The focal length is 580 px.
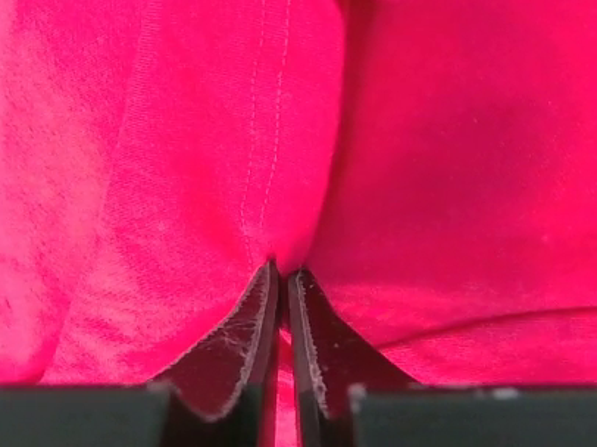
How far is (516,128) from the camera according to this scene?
0.12 meters

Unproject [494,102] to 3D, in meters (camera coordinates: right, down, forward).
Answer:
(0.042, -0.026, 0.121)

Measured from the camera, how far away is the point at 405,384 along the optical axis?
7.8 centimetres

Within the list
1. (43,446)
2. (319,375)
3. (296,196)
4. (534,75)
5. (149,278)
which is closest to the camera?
(43,446)

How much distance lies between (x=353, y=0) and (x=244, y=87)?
32mm

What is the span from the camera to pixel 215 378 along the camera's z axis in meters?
0.08

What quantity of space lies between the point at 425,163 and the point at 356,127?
0.02 metres

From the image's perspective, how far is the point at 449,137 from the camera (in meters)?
0.13

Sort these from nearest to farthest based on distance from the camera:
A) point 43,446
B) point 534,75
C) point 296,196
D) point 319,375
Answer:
point 43,446
point 319,375
point 534,75
point 296,196

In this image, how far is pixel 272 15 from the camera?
0.13 m

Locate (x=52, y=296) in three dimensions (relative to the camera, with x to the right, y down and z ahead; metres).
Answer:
(-0.079, 0.023, 0.183)

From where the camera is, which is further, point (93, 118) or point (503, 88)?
point (93, 118)

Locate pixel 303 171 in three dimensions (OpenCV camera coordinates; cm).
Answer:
(0.1, -1.2, 13.5)

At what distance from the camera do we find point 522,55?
11.6cm

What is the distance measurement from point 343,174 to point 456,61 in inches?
1.40

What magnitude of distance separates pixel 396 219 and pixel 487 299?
0.03m

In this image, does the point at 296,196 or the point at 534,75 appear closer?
the point at 534,75

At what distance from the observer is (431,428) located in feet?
0.11

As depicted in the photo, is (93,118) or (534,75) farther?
(93,118)

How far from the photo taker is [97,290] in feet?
0.56

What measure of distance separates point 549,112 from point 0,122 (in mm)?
143

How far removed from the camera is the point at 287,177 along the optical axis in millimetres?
137

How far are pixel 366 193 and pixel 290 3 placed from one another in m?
0.05
